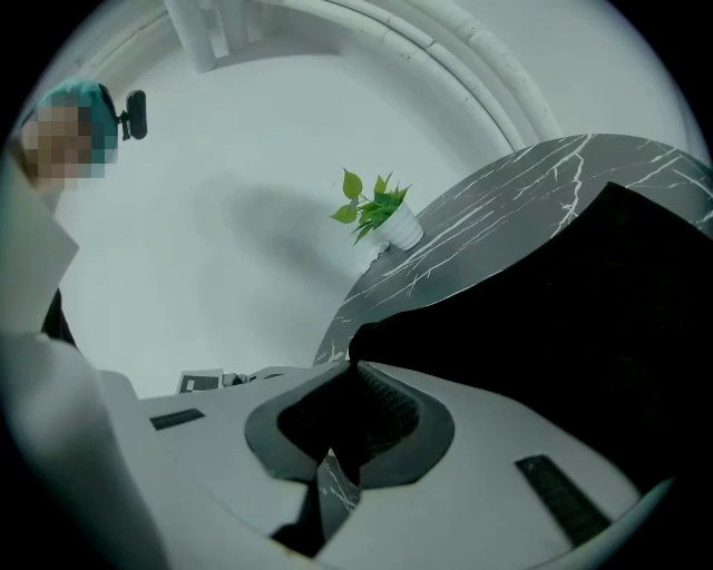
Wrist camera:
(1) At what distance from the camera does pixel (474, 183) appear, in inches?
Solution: 13.5
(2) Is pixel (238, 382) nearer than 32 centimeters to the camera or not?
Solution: Yes
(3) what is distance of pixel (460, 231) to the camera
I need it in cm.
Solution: 28.1
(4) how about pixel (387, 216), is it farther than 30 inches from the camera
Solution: No
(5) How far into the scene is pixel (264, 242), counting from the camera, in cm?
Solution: 49.6
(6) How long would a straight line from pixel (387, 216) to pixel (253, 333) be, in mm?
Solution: 546
